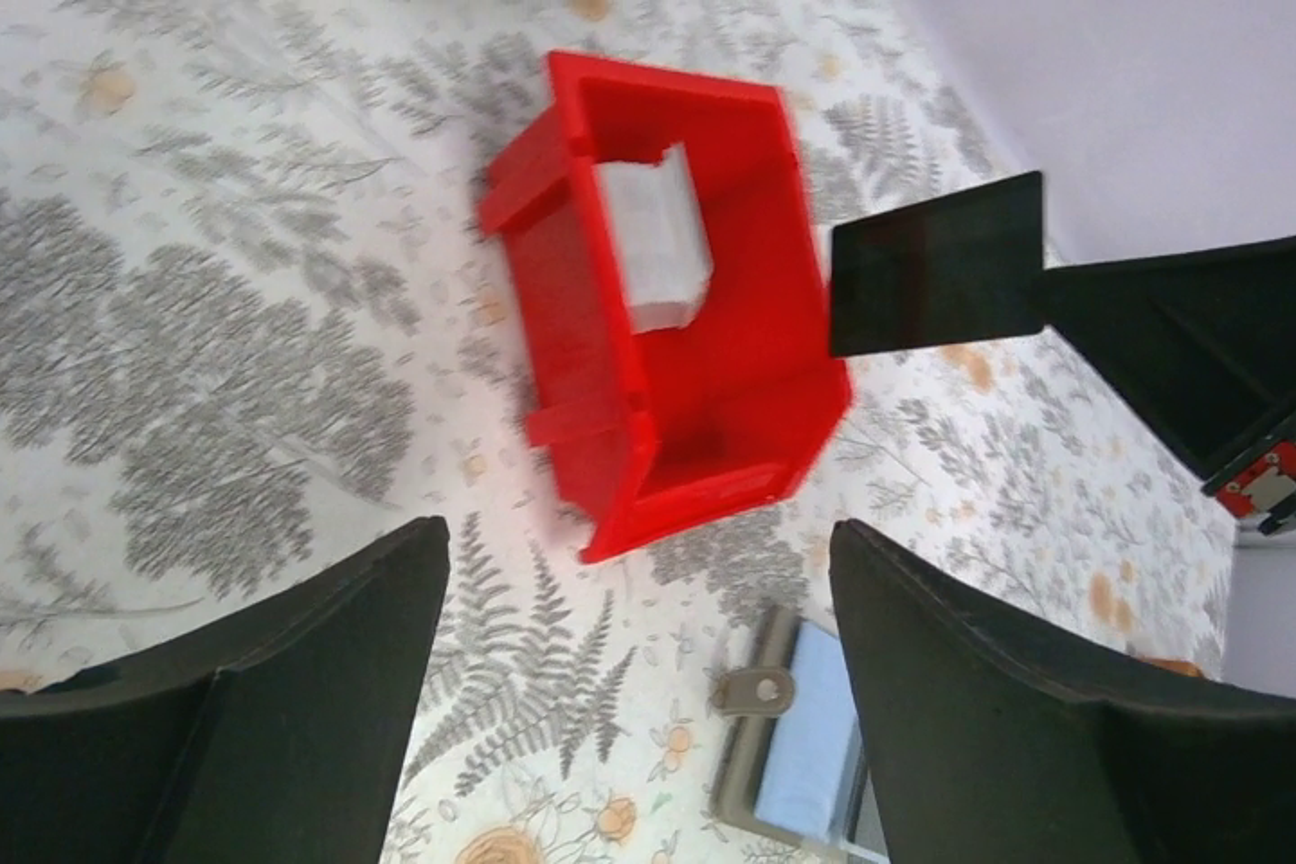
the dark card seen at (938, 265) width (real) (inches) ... 2
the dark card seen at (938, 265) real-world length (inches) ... 3
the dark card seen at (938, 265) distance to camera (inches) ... 11
